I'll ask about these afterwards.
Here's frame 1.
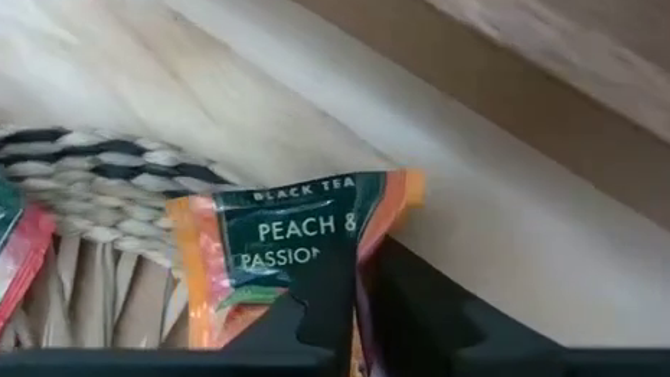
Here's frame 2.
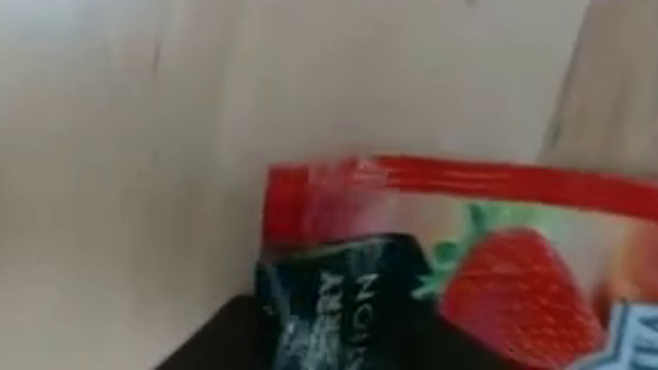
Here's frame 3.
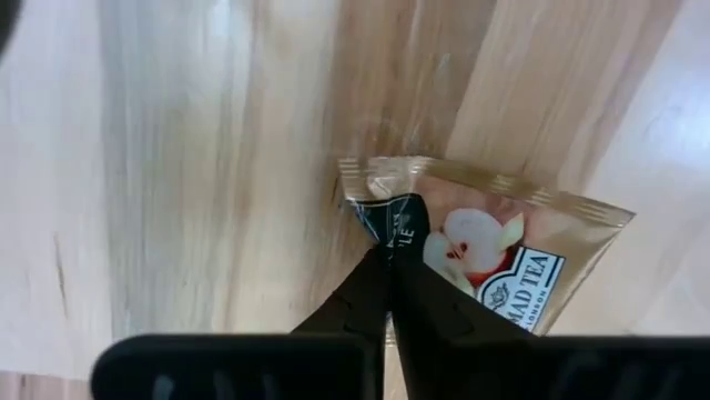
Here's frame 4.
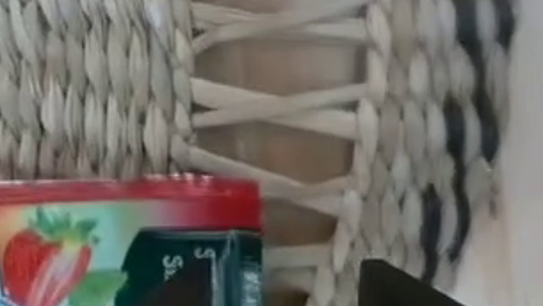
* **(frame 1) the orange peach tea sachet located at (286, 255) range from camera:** 0.108 m
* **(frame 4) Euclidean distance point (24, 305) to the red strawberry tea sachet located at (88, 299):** 0.013 m
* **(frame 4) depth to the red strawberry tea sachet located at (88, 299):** 0.113 m
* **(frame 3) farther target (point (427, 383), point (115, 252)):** Point (115, 252)
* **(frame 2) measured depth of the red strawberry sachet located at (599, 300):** 0.101 m
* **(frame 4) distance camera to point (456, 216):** 0.120 m
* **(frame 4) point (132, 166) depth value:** 0.112 m
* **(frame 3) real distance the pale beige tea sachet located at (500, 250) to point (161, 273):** 0.089 m
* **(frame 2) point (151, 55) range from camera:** 0.087 m
